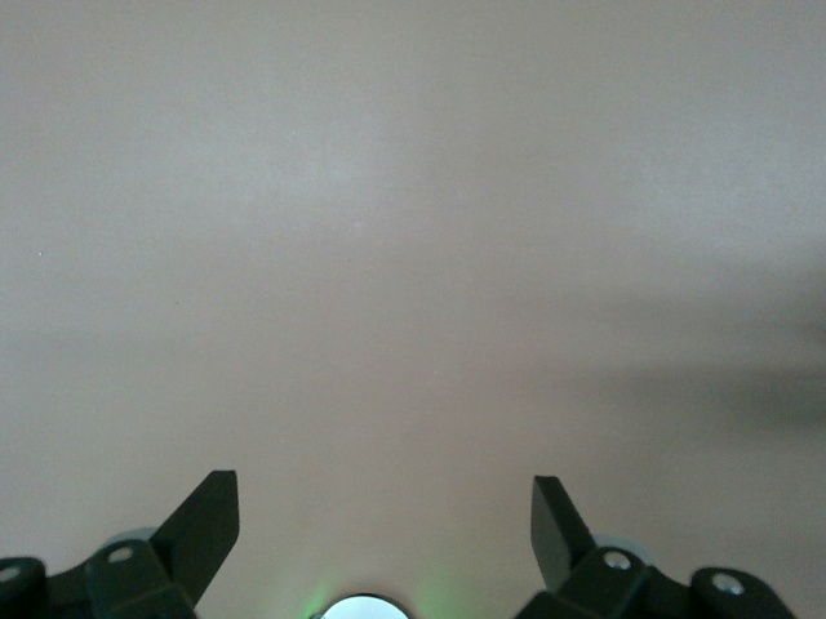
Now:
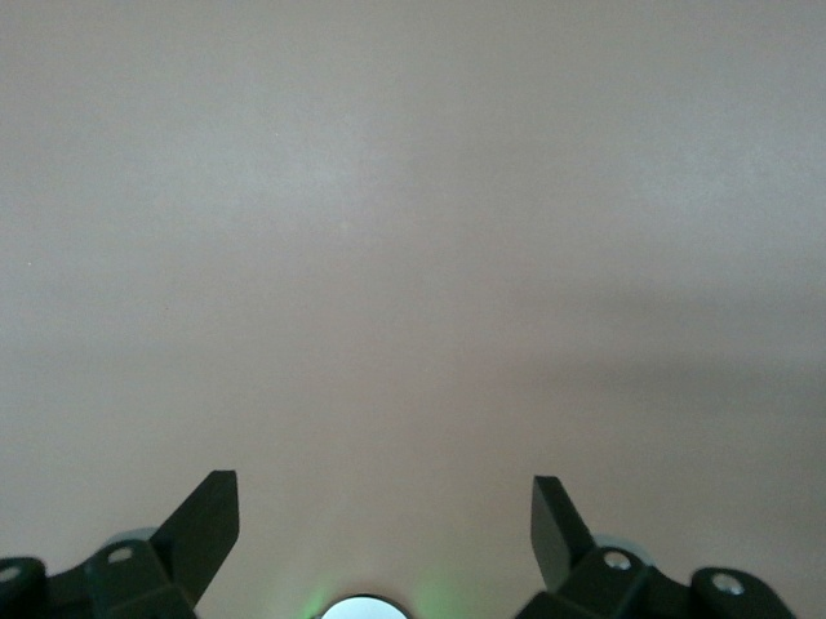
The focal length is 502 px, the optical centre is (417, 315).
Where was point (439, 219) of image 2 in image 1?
[453, 222]
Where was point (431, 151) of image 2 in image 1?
[447, 153]
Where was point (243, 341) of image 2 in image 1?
[252, 337]
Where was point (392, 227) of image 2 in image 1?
[406, 228]
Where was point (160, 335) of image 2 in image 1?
[169, 329]
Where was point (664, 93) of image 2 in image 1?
[681, 102]
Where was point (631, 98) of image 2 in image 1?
[649, 107]
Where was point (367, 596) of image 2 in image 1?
[368, 595]
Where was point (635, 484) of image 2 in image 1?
[640, 490]
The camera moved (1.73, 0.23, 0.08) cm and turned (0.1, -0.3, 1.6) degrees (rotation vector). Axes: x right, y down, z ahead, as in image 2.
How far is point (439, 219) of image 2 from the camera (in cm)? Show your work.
Match in image 1: (453, 222)
Lens distortion: small
With the camera's turn undone = (453, 222) rotated by (-0.1, 0.3, -1.6) degrees = (453, 222)
Disparity in x = 453 - 439 = 14 px
Pixels from centre = 453 - 417 = 36 px
Depth = (focal length × move right - pixels from centre × move ahead) / disparity = (502 × 1.73 - 36 × 0.08) / 14 = (868.46 - 2.88) / 14 = 865.58 / 14 = 61.8 cm
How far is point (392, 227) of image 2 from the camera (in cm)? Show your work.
Match in image 1: (406, 228)
Lens distortion: small
With the camera's turn undone = (406, 228) rotated by (-0.1, 0.3, -1.6) degrees = (406, 229)
Disparity in x = 406 - 392 = 14 px
Pixels from centre = 406 - 417 = -11 px
Depth = (focal length × move right - pixels from centre × move ahead) / disparity = (502 × 1.73 - (-11) × 0.08) / 14 = (868.46 - (-0.88)) / 14 = 869.34 / 14 = 62.1 cm
